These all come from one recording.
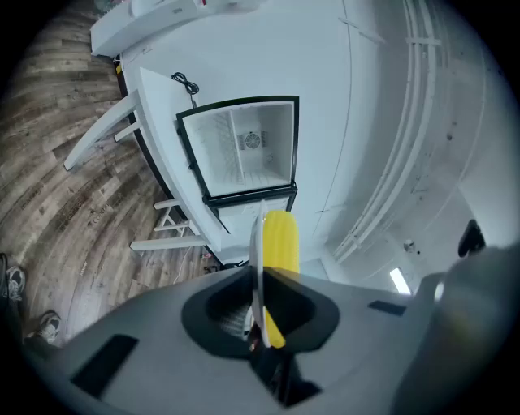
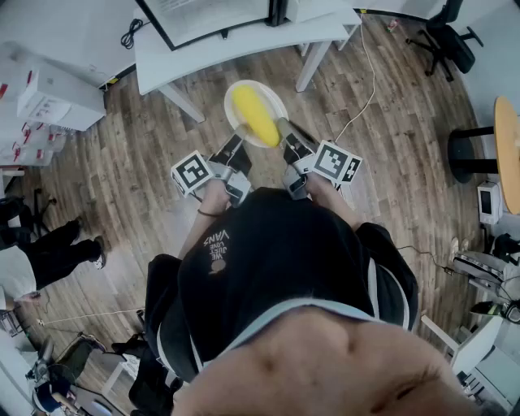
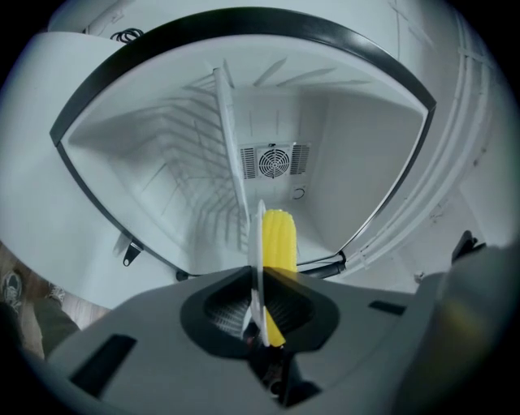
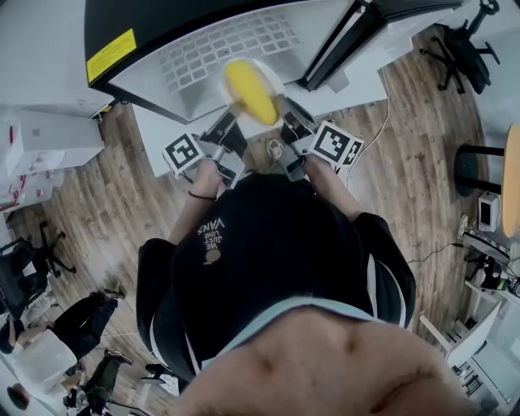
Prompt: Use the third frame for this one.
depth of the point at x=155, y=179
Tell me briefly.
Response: 19 centimetres.

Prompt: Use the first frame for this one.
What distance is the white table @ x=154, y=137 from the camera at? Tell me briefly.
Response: It's about 27 centimetres away.

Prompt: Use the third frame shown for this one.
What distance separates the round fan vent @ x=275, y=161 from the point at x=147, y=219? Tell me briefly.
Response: approx 31 centimetres

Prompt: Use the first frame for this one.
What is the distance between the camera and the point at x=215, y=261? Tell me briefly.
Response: Maybe 223 centimetres.

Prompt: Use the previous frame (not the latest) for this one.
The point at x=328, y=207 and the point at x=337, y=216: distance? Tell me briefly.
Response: Roughly 4 centimetres.

